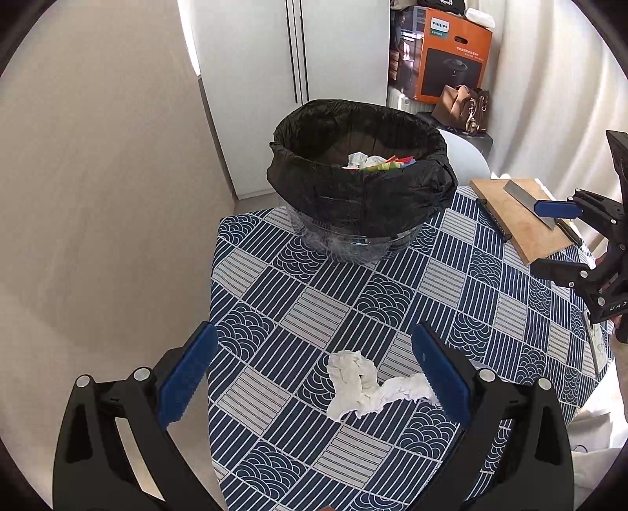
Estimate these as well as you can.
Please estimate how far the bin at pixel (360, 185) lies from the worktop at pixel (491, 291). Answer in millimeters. 311
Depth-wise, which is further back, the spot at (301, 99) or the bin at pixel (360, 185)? spot at (301, 99)
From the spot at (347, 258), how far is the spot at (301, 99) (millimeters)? 1139
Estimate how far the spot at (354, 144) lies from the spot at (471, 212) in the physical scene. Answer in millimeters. 292
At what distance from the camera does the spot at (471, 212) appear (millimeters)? 441
